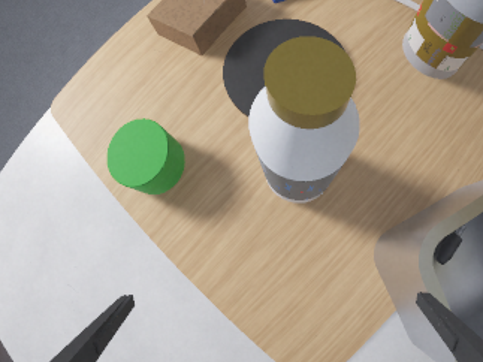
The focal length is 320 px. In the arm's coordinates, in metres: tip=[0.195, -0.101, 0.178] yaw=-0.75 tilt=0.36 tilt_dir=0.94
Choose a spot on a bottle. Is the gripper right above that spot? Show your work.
Bottle: at (305, 100)
Where the gripper would land: (282, 271)
Gap right in the picture ≈ 0.011 m
Gap up in the picture ≈ 0.063 m
Picture right, in the arm's axes = (cos(yaw), sin(yaw)) = (cos(-0.75), sin(-0.75)) = (0.732, -0.682)
Picture up, in the arm's axes = (-sin(yaw), cos(yaw)) = (0.682, 0.732)
Move = gap right × picture right + gap up × picture up = 0.011 × (0.732, -0.682) + 0.063 × (0.682, 0.732) = (0.051, 0.039) m
New position = tip + move = (0.195, -0.101) + (0.051, 0.039) = (0.246, -0.062) m
Length of the move = √(0.051² + 0.039²) = 0.064 m
Lined up (within 0.02 m)? 0.064 ≥ 0.02, so no
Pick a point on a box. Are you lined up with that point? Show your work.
Box: at (198, 11)
Where the gripper would land: (282, 271)
Gap right in the picture ≈ -0.064 m
Gap up in the picture ≈ 0.203 m
Picture right, in the arm's axes = (cos(yaw), sin(yaw)) = (cos(-0.75), sin(-0.75)) = (0.732, -0.682)
Picture up, in the arm's axes = (-sin(yaw), cos(yaw)) = (0.682, 0.732)
Move = gap right × picture right + gap up × picture up = -0.064 × (0.732, -0.682) + 0.203 × (0.682, 0.732) = (0.092, 0.192) m
New position = tip + move = (0.195, -0.101) + (0.092, 0.192) = (0.287, 0.091) m
Length of the move = √(0.092² + 0.192²) = 0.213 m
Lined up (within 0.02 m)? 0.213 ≥ 0.02, so no
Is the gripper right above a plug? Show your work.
Plug: at (450, 246)
Where the gripper would land: (282, 271)
Gap right in the picture ≈ 0.124 m
Gap up in the picture ≈ 0.014 m
Picture right, in the arm's axes = (cos(yaw), sin(yaw)) = (cos(-0.75), sin(-0.75)) = (0.732, -0.682)
Picture up, in the arm's axes = (-sin(yaw), cos(yaw)) = (0.682, 0.732)
Move = gap right × picture right + gap up × picture up = 0.124 × (0.732, -0.682) + 0.014 × (0.682, 0.732) = (0.100, -0.074) m
New position = tip + move = (0.195, -0.101) + (0.100, -0.074) = (0.295, -0.175) m
Length of the move = √(0.100² + (-0.074)²) = 0.124 m
Lined up (within 0.02 m)? 0.124 ≥ 0.02, so no
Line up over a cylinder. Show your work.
Cylinder: at (145, 157)
Where the gripper would land: (282, 271)
Gap right in the picture ≈ -0.090 m
Gap up in the picture ≈ 0.077 m
Picture right, in the arm's axes = (cos(yaw), sin(yaw)) = (cos(-0.75), sin(-0.75)) = (0.732, -0.682)
Picture up, in the arm's axes = (-sin(yaw), cos(yaw)) = (0.682, 0.732)
Move = gap right × picture right + gap up × picture up = -0.090 × (0.732, -0.682) + 0.077 × (0.682, 0.732) = (-0.013, 0.118) m
New position = tip + move = (0.195, -0.101) + (-0.013, 0.118) = (0.182, 0.017) m
Length of the move = √((-0.013)² + 0.118²) = 0.119 m
Lined up already (within 0.02 m)? 0.119 ≥ 0.02, so no
